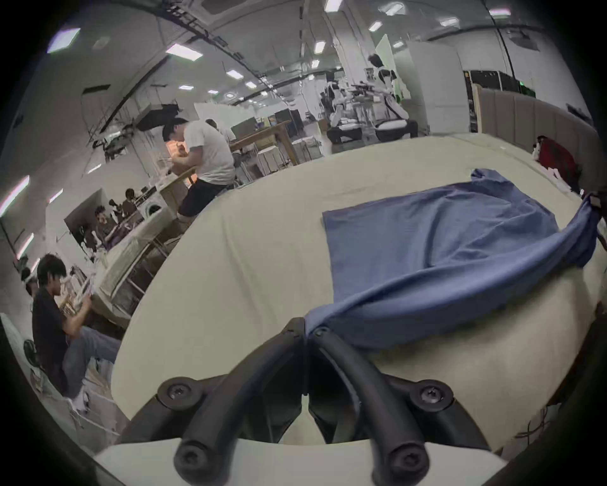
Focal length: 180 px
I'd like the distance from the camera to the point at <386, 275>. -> 26 cm
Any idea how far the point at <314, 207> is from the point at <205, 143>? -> 119 cm
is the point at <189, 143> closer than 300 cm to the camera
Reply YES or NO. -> YES
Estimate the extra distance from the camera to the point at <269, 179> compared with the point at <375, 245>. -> 60 cm
